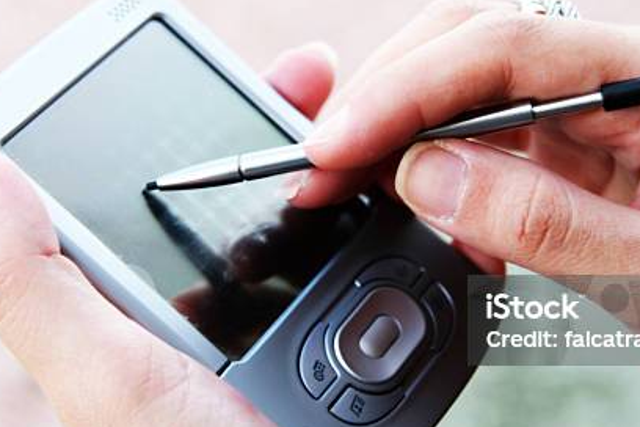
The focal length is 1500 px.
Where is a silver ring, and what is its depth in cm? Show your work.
Pixel: (546, 5)
Opposite edges: (515, 0), (579, 13)
Size in the image = sqrt((579 - 515)^2 + (13 - 0)^2) = 65 px
Actual size ≈ 1.3 cm
Distance = focal length * actual size / size in the image = 1500 * 1.3 / 65 = 30.0 cm
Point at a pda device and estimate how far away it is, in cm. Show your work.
Pixel: (231, 245)
Opposite edges: (38, 47), (433, 424)
Size in the image = sqrt((433 - 38)^2 + (424 - 47)^2) = 546 px
Actual size ≈ 10.7 cm
Distance = focal length * actual size / size in the image = 1500 * 10.7 / 546 = 29.4 cm
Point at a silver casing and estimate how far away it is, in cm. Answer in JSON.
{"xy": [306, 311], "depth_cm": 29.1}
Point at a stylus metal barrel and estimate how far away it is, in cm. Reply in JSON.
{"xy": [452, 129], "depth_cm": 27.3}
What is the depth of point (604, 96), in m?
0.267
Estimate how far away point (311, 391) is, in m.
0.280
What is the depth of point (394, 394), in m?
0.286
